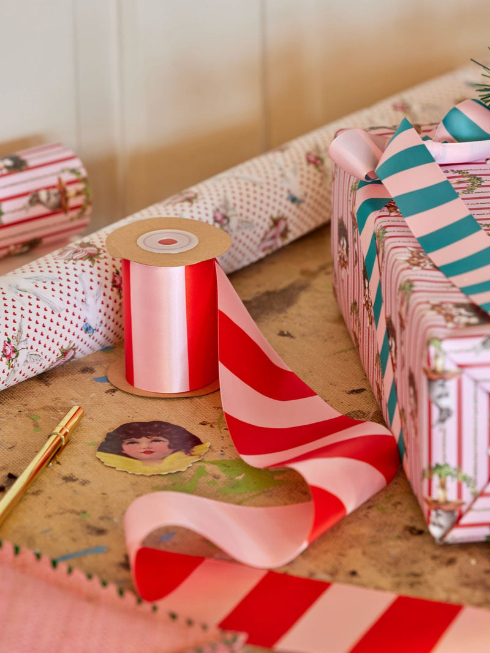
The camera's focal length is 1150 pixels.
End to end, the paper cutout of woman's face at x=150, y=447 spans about 6 centimetres.
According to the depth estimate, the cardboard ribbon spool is 60 centimetres from the camera.
